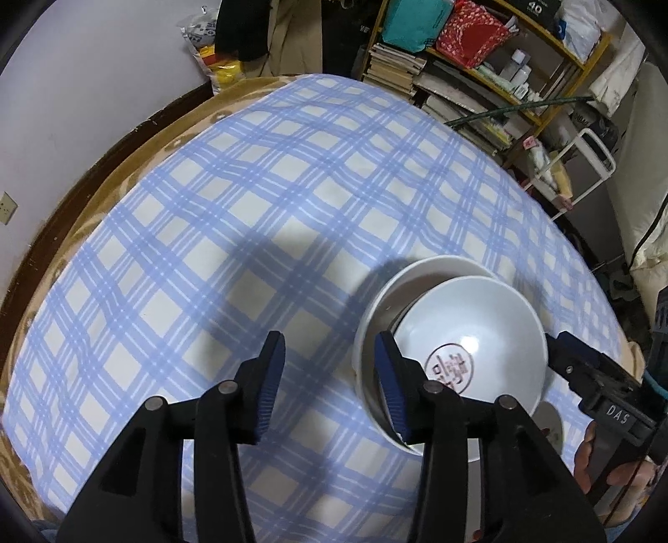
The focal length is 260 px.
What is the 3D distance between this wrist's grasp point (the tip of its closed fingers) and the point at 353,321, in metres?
0.07

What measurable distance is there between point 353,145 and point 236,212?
15.1cm

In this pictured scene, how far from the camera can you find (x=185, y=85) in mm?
718

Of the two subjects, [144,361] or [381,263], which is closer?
[144,361]

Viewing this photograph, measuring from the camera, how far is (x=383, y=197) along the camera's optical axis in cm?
24.2

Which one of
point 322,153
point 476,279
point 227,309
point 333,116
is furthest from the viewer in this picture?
point 333,116

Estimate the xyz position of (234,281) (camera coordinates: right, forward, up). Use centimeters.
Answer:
(-7.3, 18.8, -0.7)

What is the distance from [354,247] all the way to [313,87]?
295 mm

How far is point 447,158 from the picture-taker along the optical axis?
29.7 cm

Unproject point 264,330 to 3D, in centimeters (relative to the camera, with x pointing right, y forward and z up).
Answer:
(-4.8, 17.9, -4.2)

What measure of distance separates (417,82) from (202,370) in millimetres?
1013

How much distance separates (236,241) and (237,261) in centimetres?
1.8

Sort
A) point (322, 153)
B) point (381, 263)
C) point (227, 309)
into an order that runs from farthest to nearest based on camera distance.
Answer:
point (322, 153)
point (381, 263)
point (227, 309)

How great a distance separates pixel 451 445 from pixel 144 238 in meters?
0.26

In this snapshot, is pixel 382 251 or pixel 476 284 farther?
pixel 382 251

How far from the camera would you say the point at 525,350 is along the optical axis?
0.442ft

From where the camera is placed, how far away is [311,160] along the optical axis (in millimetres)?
241

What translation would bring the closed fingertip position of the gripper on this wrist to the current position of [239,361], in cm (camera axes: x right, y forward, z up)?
(-6.5, 3.8, -2.9)

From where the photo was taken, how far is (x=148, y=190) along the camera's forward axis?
0.695 feet

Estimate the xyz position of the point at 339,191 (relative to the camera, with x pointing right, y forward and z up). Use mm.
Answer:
(8, 233, 75)

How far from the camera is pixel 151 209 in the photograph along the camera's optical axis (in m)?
0.20

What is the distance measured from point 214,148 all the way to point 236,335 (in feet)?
0.67

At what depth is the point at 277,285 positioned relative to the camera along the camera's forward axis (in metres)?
0.19

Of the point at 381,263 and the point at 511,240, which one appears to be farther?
the point at 511,240

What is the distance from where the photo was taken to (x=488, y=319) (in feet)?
0.49

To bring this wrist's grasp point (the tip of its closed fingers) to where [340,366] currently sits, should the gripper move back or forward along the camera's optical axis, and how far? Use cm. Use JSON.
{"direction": "forward", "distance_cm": 5.0}

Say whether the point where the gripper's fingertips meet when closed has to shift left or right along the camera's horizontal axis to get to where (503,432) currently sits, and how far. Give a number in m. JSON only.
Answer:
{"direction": "right", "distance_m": 0.050}
